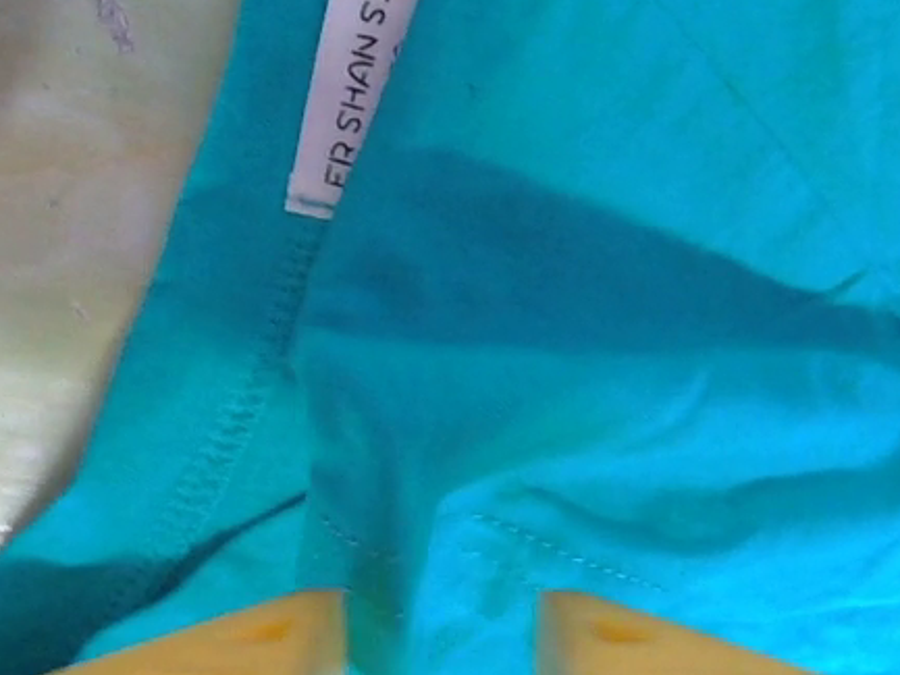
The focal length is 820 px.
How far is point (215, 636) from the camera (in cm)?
7.7
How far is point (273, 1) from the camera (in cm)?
11.2
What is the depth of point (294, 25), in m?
0.113
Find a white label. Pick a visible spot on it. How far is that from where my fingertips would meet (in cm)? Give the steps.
Where the fingertips would meet: at (437, 580), depth ≈ 9.5 cm
White label: at (352, 57), depth ≈ 11.7 cm
Ahead = object depth − fingertip depth = 11.7 − 9.5 = 2.2 cm
Right of the fingertips ≈ -1.2 cm
Down from the fingertips ≈ -6.8 cm
Distance = √(ahead² + right² + down²) = √(2.2² + (-1.2)² + (-6.8)²) = 7.2 cm
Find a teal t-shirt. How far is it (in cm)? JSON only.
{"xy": [657, 140], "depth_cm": 14.5}
